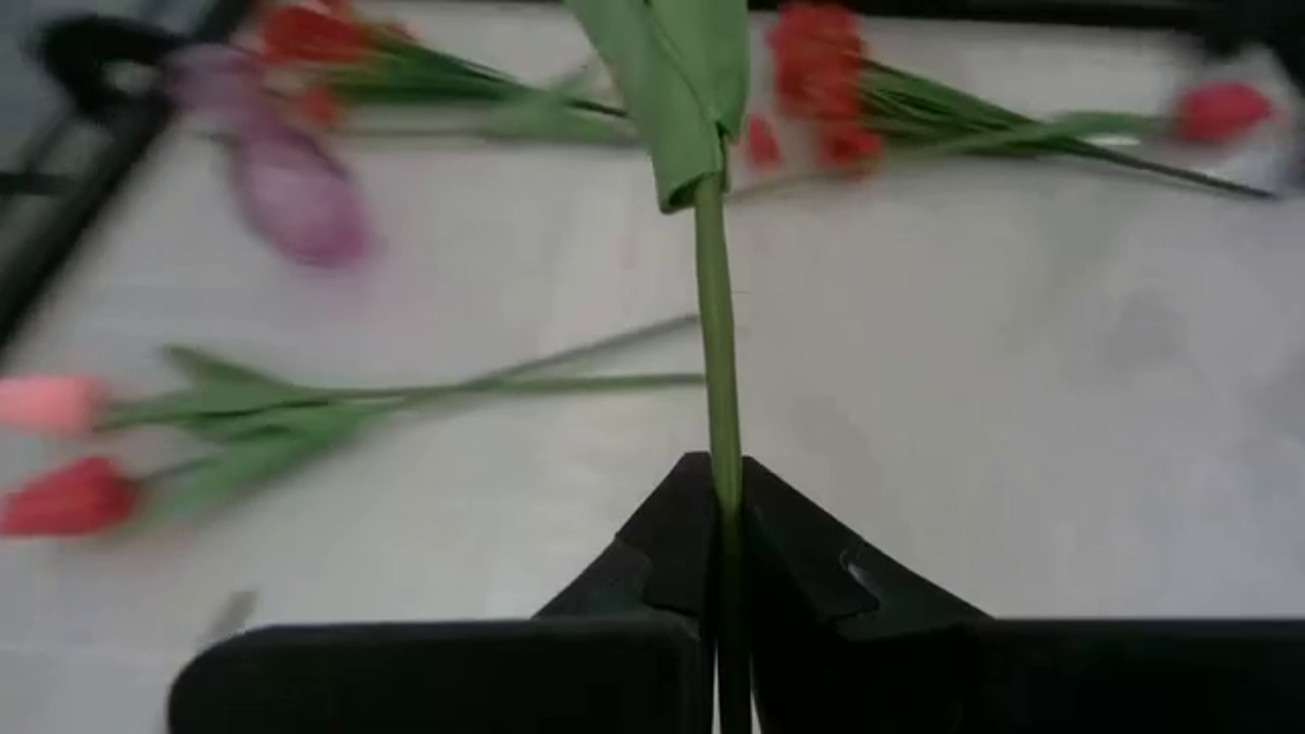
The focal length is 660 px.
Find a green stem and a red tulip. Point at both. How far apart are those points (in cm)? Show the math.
Green stem: pixel (708, 194), depth ≈ 9.6 cm
Red tulip: pixel (78, 500), depth ≈ 27.1 cm
Offset in the image plane ≈ 26.1 cm
Depth offset = 27.1 − 9.6 = 17.5 cm
Straight-line distance = √(offset in the image plane² + depth offset²) = √(26.1² + 17.5²) = 31.4 cm
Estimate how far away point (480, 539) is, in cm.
28.9
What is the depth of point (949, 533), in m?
0.28
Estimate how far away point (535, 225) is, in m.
0.38
